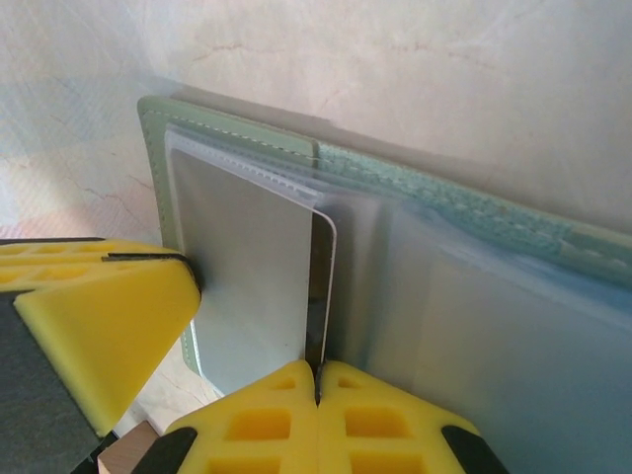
left-right and up-down from the gripper's centerline to the dark grey credit card at (324, 281): 0.1 cm to the right and 2.8 cm up
